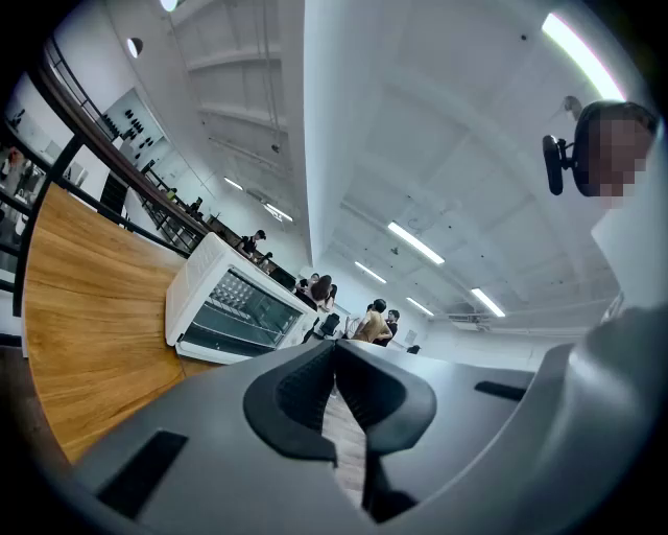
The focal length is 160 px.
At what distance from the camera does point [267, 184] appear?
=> About 4.83m from the camera.
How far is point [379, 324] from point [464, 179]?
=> About 2.64m, straight-line.
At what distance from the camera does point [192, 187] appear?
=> 4.26m.
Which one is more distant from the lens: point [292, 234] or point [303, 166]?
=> Point [292, 234] is further.
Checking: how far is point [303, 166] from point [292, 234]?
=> Looks like 4.16m.
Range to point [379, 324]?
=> Roughly 2.17m.
